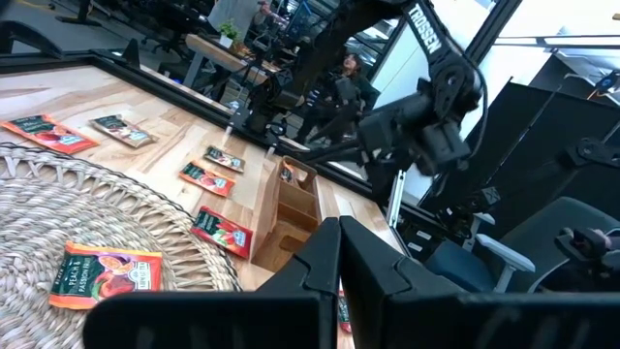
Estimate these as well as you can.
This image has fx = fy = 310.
What's the z-distance of the orange tea sachet seen at x=104, y=271 from the camera, in millimeters?

around 253 mm

Calculate the end-effector-frame translation, excluding approach, that aligns the gripper with the orange tea sachet seen at x=104, y=271. (in millimeters)

left 180 mm, down 103 mm

